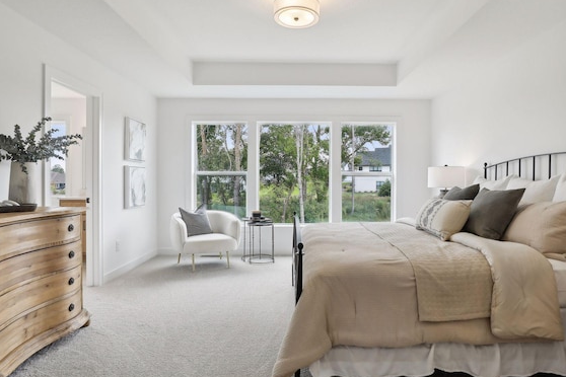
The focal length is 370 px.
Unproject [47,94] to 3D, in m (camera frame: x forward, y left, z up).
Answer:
(3.12, 1.95, 0.78)

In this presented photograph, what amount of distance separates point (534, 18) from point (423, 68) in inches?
49.5

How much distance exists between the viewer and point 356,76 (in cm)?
473

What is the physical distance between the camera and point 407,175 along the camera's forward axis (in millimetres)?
5556

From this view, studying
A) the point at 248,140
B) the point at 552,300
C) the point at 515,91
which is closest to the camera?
the point at 552,300

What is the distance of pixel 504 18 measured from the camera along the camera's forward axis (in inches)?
110

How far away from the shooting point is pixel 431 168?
175 inches

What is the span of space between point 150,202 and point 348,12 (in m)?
3.61

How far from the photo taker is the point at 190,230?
188 inches

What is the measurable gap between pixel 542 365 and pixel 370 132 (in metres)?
4.10

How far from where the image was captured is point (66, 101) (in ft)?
18.3

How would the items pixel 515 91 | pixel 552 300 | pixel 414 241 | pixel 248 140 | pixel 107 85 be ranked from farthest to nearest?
pixel 248 140 → pixel 107 85 → pixel 515 91 → pixel 414 241 → pixel 552 300

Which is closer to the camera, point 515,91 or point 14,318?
point 14,318

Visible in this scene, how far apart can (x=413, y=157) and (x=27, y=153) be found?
4.76 m

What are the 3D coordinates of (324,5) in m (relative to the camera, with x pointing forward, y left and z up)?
(3.20, -0.36, 1.59)

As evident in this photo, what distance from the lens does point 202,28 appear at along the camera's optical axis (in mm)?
3723

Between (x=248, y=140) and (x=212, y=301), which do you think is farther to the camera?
(x=248, y=140)

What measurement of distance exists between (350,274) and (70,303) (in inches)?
80.5

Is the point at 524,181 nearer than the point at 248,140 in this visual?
Yes

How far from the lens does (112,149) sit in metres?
4.22

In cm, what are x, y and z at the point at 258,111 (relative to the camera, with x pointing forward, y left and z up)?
(553, 37, 114)

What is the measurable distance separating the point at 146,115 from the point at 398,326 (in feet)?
14.5

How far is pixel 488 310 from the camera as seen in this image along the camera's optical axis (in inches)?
74.8
